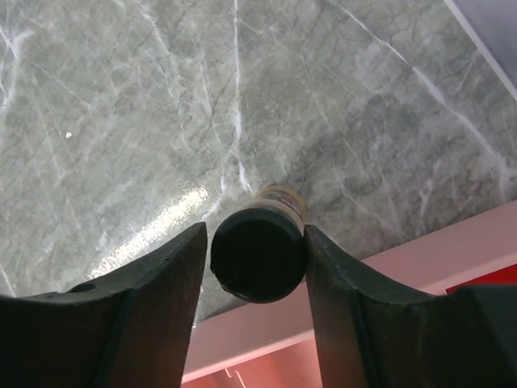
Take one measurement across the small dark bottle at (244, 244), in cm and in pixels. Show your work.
True size ≈ 3.8 cm
Opposite edges: (212, 244), (303, 244)
Size in the image = 303 - 212 = 91 px
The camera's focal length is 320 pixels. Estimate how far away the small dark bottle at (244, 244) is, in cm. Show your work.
Depth = focal length * true size / size in the image = 320 * 3.8 / 91 = 13.4 cm
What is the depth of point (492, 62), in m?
0.211
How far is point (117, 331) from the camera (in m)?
0.062
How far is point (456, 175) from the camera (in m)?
0.220
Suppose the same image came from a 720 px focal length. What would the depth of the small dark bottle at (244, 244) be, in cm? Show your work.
Depth = focal length * true size / size in the image = 720 * 3.8 / 91 = 30.1 cm
